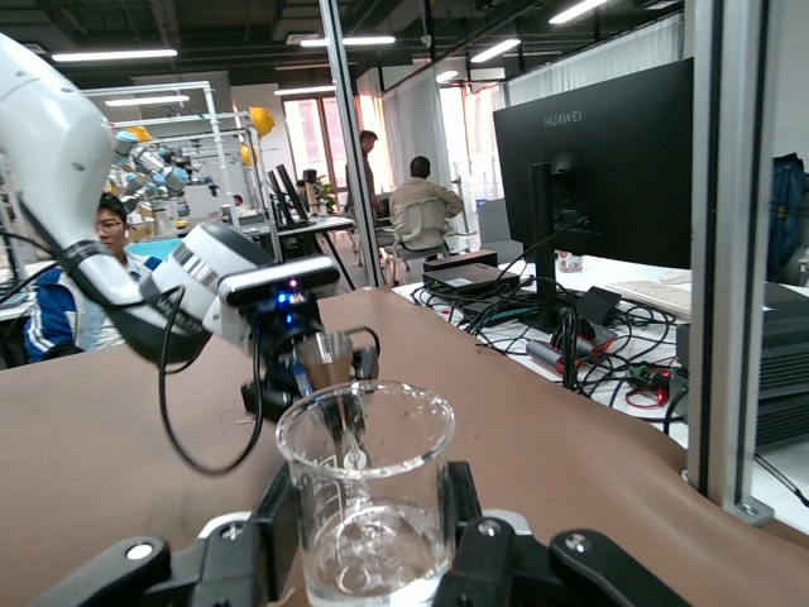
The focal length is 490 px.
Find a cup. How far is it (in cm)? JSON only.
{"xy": [363, 443], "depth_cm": 16.2}
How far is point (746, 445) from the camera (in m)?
0.434
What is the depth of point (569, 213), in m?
0.987
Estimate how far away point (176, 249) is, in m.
0.497
